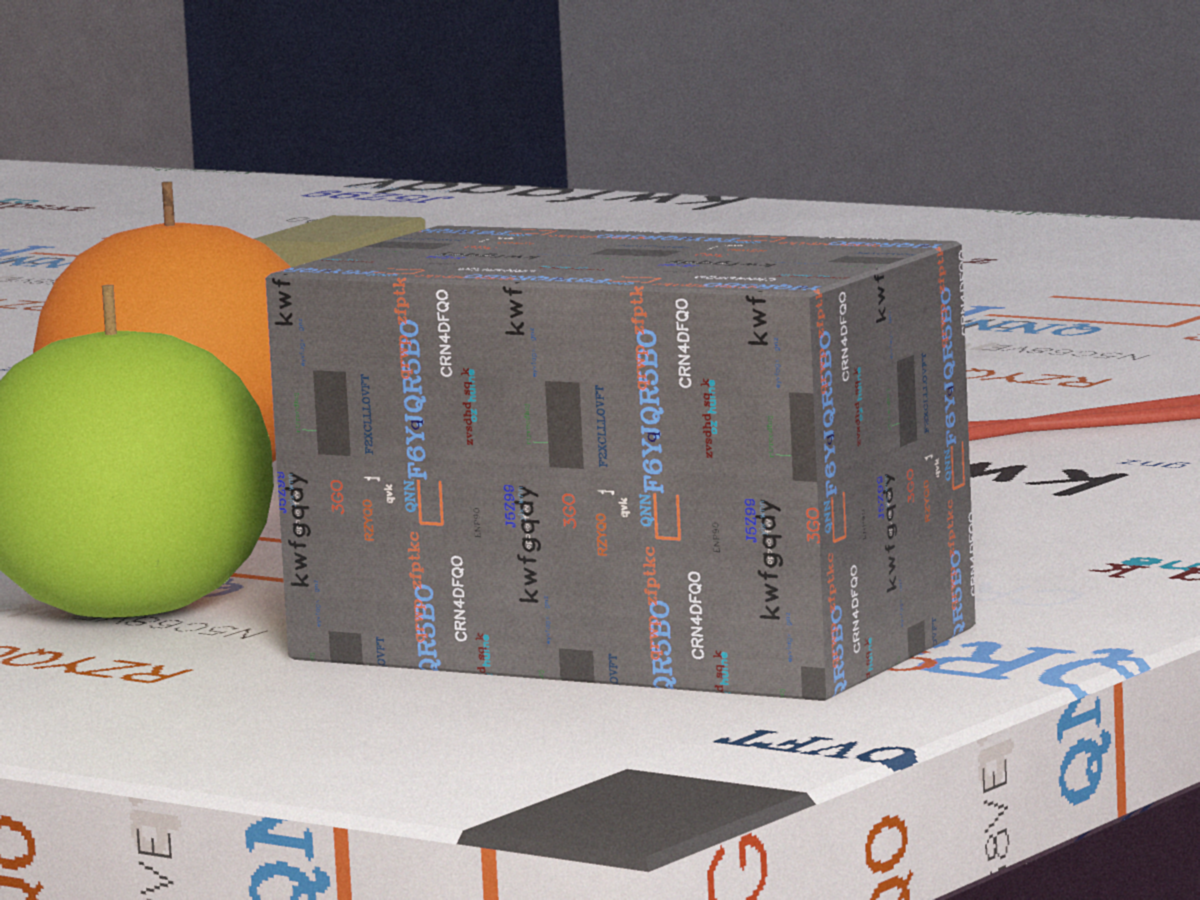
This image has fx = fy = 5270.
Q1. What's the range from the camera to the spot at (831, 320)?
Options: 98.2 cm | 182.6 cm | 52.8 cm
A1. 98.2 cm

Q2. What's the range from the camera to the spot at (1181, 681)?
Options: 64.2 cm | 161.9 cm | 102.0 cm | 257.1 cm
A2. 102.0 cm

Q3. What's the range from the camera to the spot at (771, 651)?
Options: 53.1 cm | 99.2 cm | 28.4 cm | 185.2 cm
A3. 99.2 cm

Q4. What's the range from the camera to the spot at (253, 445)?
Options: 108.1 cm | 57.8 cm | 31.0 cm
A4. 108.1 cm

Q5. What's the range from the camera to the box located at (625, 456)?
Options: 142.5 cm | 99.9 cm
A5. 99.9 cm

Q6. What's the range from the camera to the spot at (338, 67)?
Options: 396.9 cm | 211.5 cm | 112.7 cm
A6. 396.9 cm

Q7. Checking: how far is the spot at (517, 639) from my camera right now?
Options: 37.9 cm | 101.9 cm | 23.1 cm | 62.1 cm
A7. 101.9 cm

